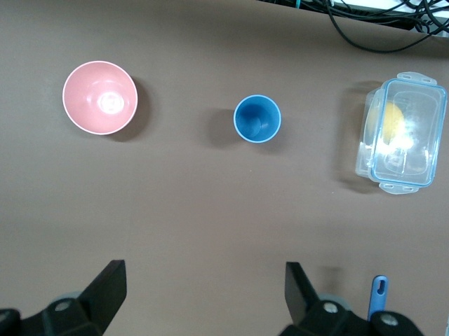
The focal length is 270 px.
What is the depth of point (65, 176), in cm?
55.3
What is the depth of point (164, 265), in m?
0.578
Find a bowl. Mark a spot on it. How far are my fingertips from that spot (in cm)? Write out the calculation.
Where the fingertips would meet: pixel (208, 267), depth ≈ 16.4 cm
Bowl: pixel (99, 92), depth ≈ 54.0 cm
Forward = object depth − fingertip depth = 54.0 − 16.4 = 37.6 cm
Right of the fingertips ≈ -24.3 cm
Down from the fingertips ≈ -21.3 cm
Straight-line distance = √(forward² + right² + down²) = √(37.6² + (-24.3)² + (-21.3)²) = 49.6 cm
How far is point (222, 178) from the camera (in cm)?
57.6
